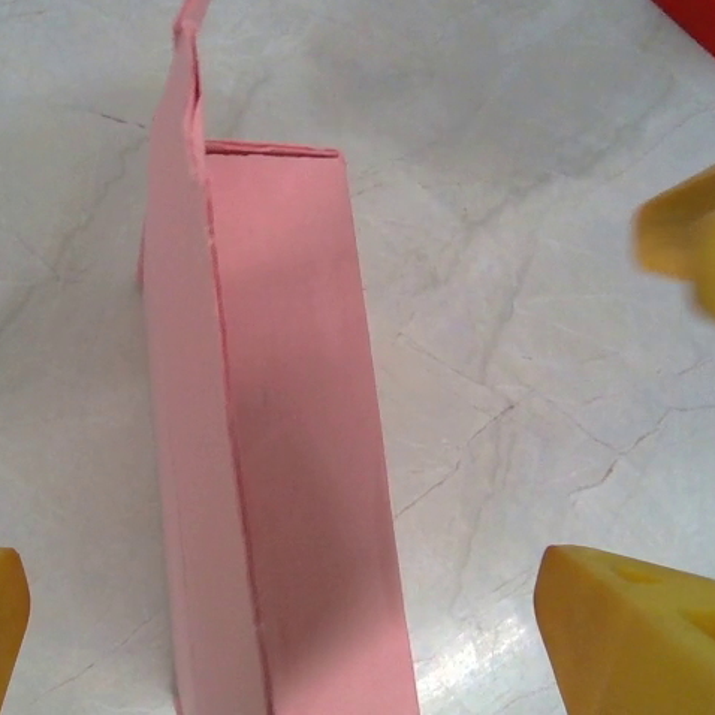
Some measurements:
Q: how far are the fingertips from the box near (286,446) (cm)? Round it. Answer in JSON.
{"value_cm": 3}
